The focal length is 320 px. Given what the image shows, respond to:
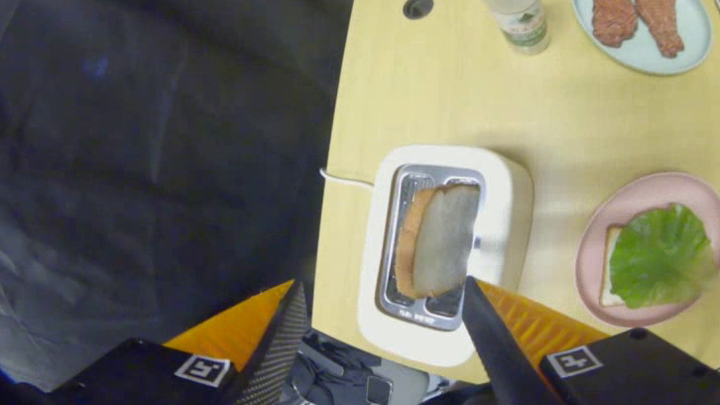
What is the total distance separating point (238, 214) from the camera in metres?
0.66

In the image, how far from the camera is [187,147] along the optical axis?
52.5cm

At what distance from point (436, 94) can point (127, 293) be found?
72.1 centimetres

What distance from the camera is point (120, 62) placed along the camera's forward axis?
14.45 inches

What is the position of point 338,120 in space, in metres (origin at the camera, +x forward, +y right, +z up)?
(0.539, -0.038, 0.159)

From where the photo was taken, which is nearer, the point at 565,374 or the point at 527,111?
the point at 565,374

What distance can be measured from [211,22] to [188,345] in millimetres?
583

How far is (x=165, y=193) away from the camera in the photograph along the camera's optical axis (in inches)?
20.71

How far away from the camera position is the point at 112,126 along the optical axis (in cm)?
40.7

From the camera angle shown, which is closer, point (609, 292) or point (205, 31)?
point (609, 292)

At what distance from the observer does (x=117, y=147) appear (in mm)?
428

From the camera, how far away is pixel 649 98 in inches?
10.08

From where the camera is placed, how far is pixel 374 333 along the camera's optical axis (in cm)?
29.8

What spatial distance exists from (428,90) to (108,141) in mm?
528

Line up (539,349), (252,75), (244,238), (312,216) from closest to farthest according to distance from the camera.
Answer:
(539,349), (252,75), (244,238), (312,216)

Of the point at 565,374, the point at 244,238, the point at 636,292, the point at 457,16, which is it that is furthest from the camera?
the point at 244,238

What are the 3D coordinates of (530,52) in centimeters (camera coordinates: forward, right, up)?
(33.4, 21.8, 21.6)

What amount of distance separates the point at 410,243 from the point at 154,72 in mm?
505

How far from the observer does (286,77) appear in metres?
0.61

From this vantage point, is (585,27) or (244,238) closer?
(585,27)

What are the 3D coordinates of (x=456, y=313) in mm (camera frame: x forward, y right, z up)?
(251, 78, -109)

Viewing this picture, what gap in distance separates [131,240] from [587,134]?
29.56 inches

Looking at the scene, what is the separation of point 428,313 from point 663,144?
1.132 ft
